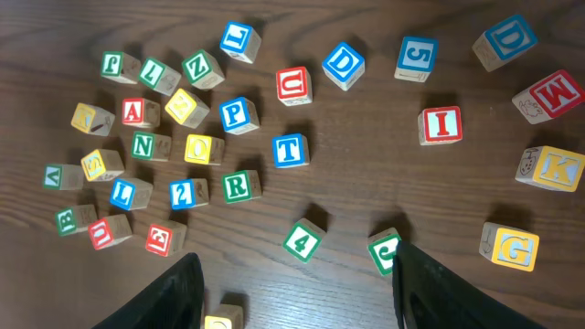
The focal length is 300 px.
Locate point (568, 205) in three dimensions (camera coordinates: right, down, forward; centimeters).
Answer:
(24.3, 3.7, 25.6)

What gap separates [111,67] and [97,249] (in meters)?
0.234

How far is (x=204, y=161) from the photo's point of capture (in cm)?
31.6

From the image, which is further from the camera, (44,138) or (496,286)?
(44,138)

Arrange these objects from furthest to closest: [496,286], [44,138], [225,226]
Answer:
[44,138] > [225,226] > [496,286]

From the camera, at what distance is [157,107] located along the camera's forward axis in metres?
0.361

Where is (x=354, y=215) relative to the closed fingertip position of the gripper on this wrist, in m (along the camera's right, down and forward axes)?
(0.066, 0.018, 0.208)

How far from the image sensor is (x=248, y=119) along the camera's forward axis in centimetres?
30.4

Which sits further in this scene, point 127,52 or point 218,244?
point 127,52

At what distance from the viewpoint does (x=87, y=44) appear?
402mm

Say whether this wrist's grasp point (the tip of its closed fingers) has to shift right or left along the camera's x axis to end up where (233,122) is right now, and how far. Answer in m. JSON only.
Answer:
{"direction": "left", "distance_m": 0.058}

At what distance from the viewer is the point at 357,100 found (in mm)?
306

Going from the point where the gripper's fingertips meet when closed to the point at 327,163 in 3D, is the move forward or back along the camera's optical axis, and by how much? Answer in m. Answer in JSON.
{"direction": "forward", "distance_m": 0.217}

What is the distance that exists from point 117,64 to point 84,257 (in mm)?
254

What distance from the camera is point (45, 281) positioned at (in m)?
0.404

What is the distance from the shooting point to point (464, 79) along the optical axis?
281 millimetres

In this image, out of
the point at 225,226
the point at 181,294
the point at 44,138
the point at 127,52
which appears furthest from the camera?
the point at 44,138

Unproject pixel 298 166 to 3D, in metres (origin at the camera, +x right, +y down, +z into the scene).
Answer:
(0.010, 0.004, 0.319)

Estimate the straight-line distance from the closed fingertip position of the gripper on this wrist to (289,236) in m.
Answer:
0.197

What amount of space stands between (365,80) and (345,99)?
2.7 centimetres

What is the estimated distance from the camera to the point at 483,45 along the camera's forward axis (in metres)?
0.260

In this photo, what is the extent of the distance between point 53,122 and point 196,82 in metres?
0.248

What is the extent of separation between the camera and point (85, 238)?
389mm

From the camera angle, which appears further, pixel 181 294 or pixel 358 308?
pixel 358 308

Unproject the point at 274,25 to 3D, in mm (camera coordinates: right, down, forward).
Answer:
(-17, -156, 333)

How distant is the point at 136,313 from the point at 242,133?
284 mm

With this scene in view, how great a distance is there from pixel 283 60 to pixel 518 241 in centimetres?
27.7
